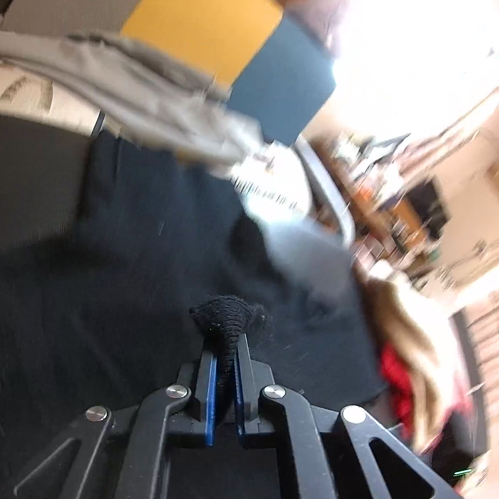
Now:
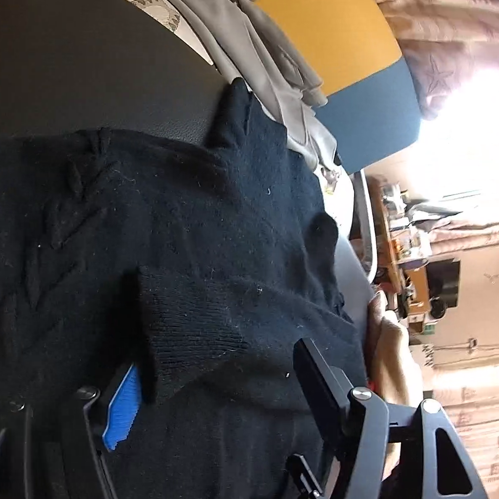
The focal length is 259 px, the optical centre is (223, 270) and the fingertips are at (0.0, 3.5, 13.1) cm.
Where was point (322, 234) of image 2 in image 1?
[241, 241]
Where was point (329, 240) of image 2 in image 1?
[252, 243]
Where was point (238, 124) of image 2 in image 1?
[104, 179]
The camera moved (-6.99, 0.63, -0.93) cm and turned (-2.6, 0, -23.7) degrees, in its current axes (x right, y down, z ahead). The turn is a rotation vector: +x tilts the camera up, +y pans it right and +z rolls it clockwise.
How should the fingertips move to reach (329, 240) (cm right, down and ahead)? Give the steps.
Same point in image 1: (252, 243)
Lens distortion: too large to triangulate
Depth ≈ 27.6 cm
Right of the camera ≈ 12.1 cm
Down from the camera ≈ -3.5 cm
Offset = (right, down, depth) - fingertips = (12.1, -3.5, 27.6) - (0.0, 3.5, 13.1) = (12.1, -7.0, 14.5) cm
Between the fingers? no
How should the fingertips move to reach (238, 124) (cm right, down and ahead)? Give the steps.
Same point in image 1: (104, 179)
Lens distortion: too large to triangulate
Depth ≈ 19.3 cm
Right of the camera ≈ 1.2 cm
Down from the camera ≈ -12.4 cm
Offset = (right, down, depth) - fingertips = (1.2, -12.4, 19.3) - (0.0, 3.5, 13.1) = (1.2, -15.9, 6.2) cm
Between the fingers? no
